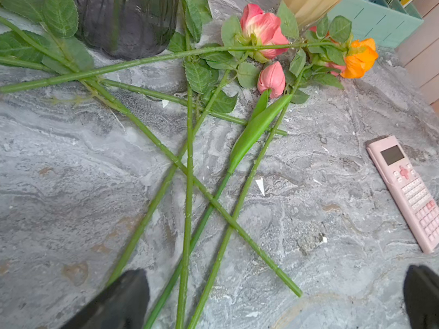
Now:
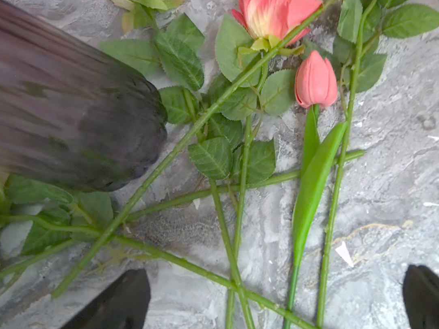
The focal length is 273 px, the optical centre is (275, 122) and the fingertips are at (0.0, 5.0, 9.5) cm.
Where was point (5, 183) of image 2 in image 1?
out of view
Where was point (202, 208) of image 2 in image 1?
[168, 109]
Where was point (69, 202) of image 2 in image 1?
[63, 36]
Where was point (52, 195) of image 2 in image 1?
[58, 24]
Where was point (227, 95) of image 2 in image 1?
[222, 49]
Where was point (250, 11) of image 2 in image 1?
[250, 22]
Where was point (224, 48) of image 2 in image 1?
[227, 29]
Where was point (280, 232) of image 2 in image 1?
[220, 152]
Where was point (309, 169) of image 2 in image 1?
[255, 119]
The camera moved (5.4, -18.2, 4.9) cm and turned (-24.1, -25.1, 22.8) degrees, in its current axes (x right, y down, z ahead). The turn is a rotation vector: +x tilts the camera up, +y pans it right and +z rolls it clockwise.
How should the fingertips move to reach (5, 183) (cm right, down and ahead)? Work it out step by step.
Same point in image 1: out of view, so can't triangulate
Estimated depth: about 22.7 cm
Right of the camera: about -22.5 cm
Down from the camera: about 4.8 cm
Offset = (right, down, depth) - fingertips = (-22.5, 4.8, 22.7) - (0.0, 5.0, 9.5) = (-22.5, -0.2, 13.2) cm
Would closing now pinch that exact spot? no
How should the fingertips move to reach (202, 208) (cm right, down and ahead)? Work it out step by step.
Same point in image 1: (168, 109)
Lens distortion: small
Corrected for the turn = (168, 109) rotated by (24.1, 25.1, -22.8) degrees = (268, 13)
Shift in y = 13 - 208 = -195 px
Pixels from centre = 13 - 122 = -109 px
Depth = (focal length * move down - pixels from centre * move ahead) / shift = (273 * (-18.2) - (-109) * 4.9) / (-195) = (-4968.6 - (-534.1)) / (-195) = -4434.5 / (-195) = 22.7 cm
Right of the camera: about -6.1 cm
Down from the camera: about 6.7 cm
Offset = (right, down, depth) - fingertips = (-6.1, 6.7, 22.7) - (0.0, 5.0, 9.5) = (-6.1, 1.7, 13.2) cm
Would closing now pinch that exact spot? no
